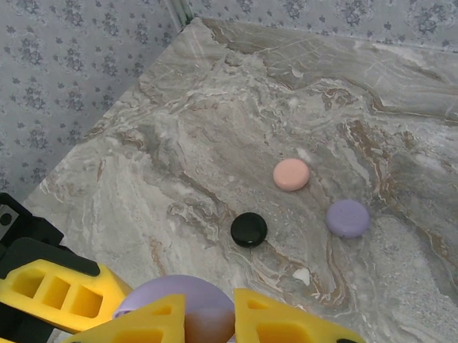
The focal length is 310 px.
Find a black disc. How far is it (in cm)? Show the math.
Position in the image: (249, 229)
Opposite edges: (236, 243), (261, 217)
Span in the image = √((261 - 236)² + (243 - 217)²) = 36 px
Actual span ≈ 4.8 cm
Depth = focal length · actual span / span in the image = 310 · 4.8 / 36 = 41.3 cm
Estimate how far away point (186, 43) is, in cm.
71.3
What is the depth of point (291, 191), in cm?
43.7
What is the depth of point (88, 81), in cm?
69.3
